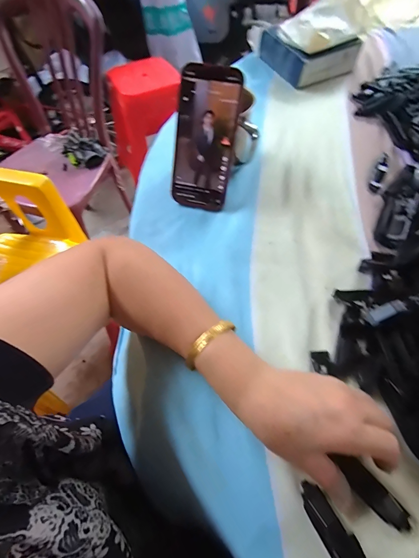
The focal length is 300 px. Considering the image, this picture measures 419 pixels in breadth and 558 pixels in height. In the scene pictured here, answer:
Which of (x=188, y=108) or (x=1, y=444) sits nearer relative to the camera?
(x=1, y=444)

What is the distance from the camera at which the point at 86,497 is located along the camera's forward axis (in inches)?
9.86

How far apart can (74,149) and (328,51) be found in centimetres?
91.1

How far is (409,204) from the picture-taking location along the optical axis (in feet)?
1.257

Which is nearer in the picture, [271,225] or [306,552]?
[306,552]

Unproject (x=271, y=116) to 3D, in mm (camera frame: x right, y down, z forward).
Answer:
(112, -291, 532)

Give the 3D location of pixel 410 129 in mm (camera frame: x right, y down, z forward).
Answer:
(307, -228, 453)

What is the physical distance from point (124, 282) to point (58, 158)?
113.4 centimetres

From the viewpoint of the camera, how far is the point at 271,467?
9.85 inches

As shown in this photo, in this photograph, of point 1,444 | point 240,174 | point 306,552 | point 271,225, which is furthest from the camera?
point 240,174

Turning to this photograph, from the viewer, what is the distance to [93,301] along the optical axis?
0.265 meters

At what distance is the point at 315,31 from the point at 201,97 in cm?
33.9

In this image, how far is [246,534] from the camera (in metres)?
0.229

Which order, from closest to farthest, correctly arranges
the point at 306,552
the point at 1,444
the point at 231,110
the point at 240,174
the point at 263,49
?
the point at 1,444 < the point at 306,552 < the point at 231,110 < the point at 240,174 < the point at 263,49

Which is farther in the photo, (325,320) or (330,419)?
(325,320)

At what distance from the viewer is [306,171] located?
45.3 cm

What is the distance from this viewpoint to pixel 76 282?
10.15 inches

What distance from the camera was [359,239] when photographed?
0.374 metres

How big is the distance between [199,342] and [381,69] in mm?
702

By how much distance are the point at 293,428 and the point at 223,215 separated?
271 millimetres

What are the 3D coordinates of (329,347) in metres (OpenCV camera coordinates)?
(0.122, 0.069, 0.300)

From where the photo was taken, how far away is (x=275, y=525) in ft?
0.752

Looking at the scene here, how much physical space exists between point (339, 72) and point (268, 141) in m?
0.254
